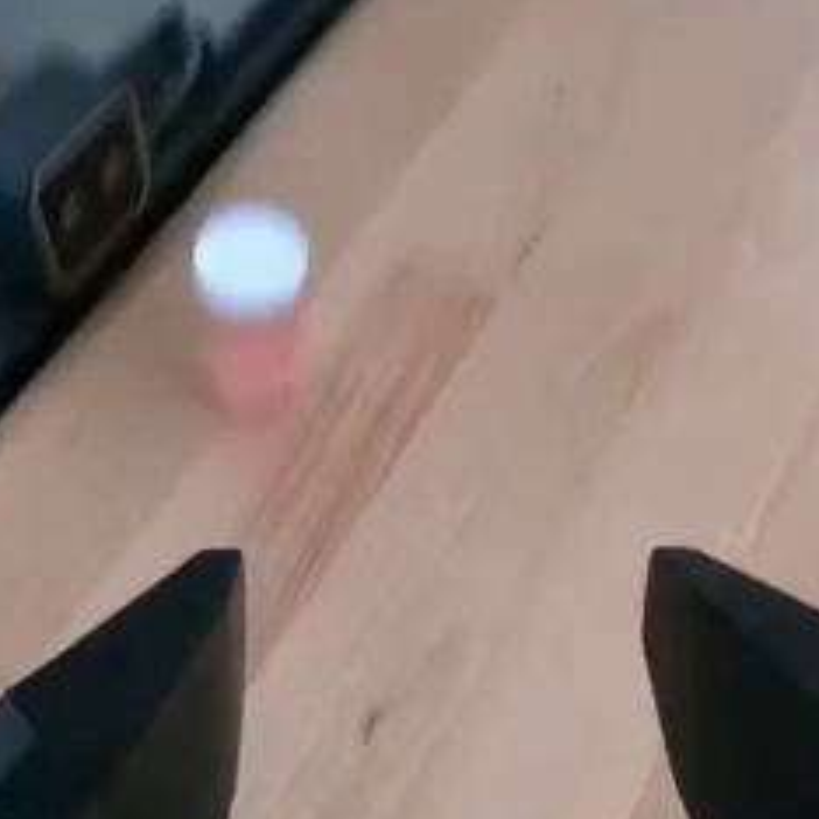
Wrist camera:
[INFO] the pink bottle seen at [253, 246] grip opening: 2.1 cm.
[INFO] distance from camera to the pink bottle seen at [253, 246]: 26.3 cm.
